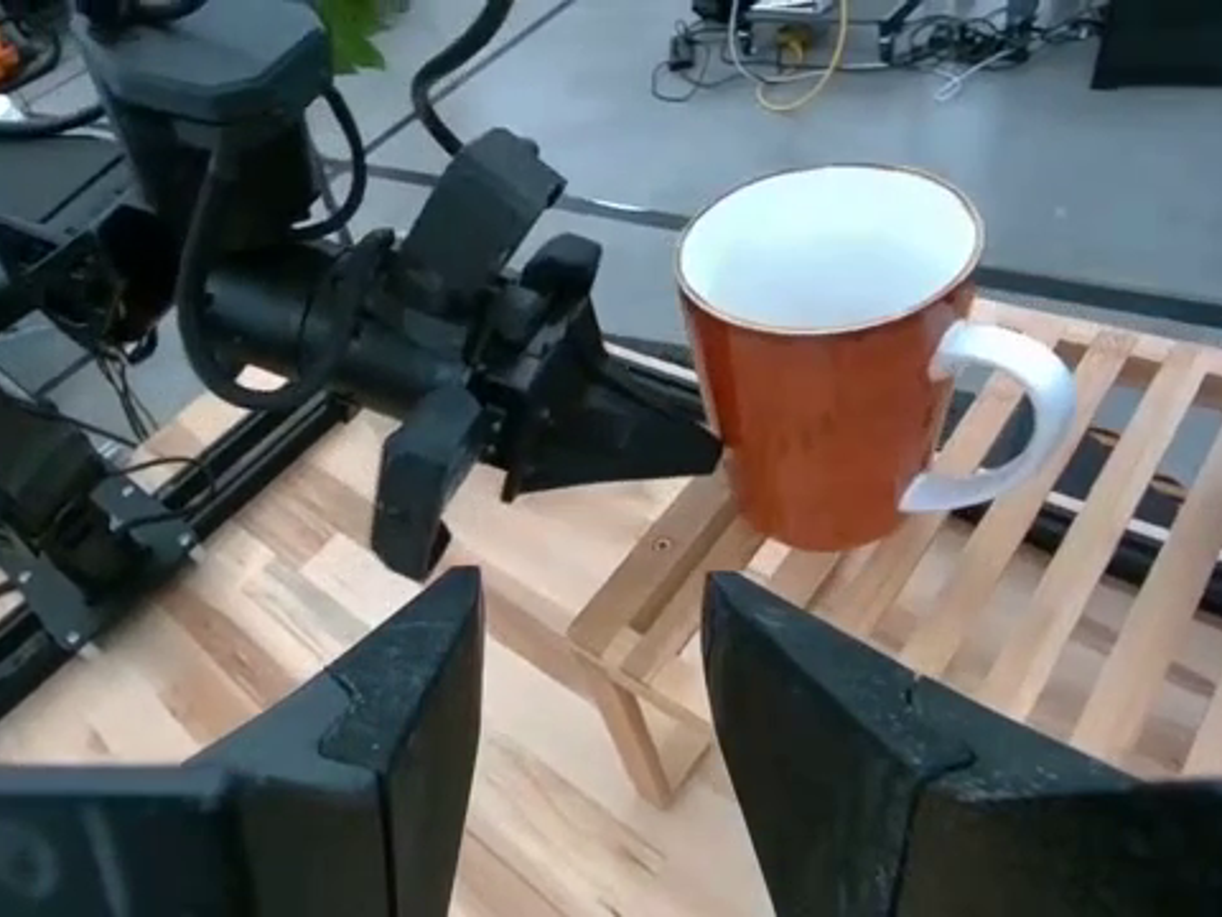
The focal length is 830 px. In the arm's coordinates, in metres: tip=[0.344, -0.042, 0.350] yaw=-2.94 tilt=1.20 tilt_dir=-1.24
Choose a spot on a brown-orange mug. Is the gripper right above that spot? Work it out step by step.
Brown-orange mug: pixel (749, 472)
Going straight down, the gripper lands: below the picture
Error right in the picture ≈ 0.033 m
Error up in the picture ≈ 0.158 m
Picture right, in the arm's axes = (cos(yaw), sin(yaw)) = (cos(-2.94), sin(-2.94)) = (-0.980, -0.200)
Picture up, in the arm's axes = (-sin(yaw), cos(yaw)) = (0.200, -0.980)
Move = error right × picture right + error up × picture up = 0.033 × (-0.980, -0.200) + 0.158 × (0.200, -0.980) = (-0.001, -0.161) m
Goal = tip + move = (0.344, -0.042) + (-0.001, -0.161) = (0.343, -0.203) m
Distance to move = √((-0.001)² + (-0.161)²) = 0.161 m
Lined up (within 0.02 m)? 0.161 ≥ 0.02, so no
